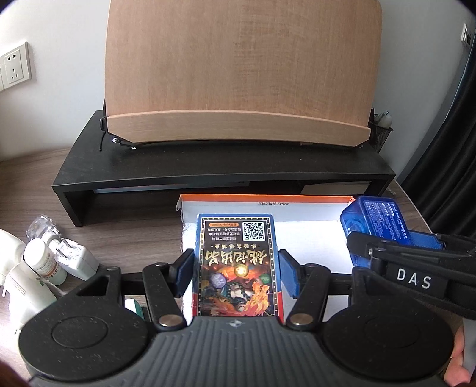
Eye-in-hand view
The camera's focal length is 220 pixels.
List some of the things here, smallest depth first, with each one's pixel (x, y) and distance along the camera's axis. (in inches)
1. blue box: [382, 217]; 6.3 in
2. white plastic bottle: [76, 259]; 6.8 in
3. black monitor stand: [117, 175]; 8.3 in
4. wooden board: [317, 59]; 9.3 in
5. wooden board: [182, 125]; 9.4 in
6. white cardboard box: [309, 228]; 11.5 in
7. black mesh pen holder: [378, 135]; 16.0 in

